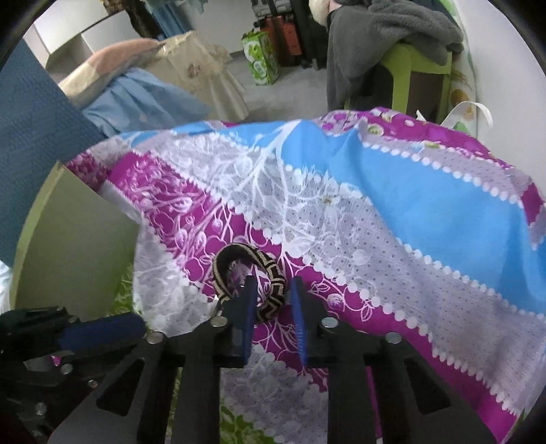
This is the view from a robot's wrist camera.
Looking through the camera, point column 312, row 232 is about 140 mm away.
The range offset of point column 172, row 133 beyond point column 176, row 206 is 79 mm.
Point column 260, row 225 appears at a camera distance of 149 mm.
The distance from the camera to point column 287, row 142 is 170 mm.
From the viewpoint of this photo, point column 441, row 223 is 105 mm away.
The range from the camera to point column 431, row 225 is 108 mm.
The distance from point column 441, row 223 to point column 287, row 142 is 138 mm.
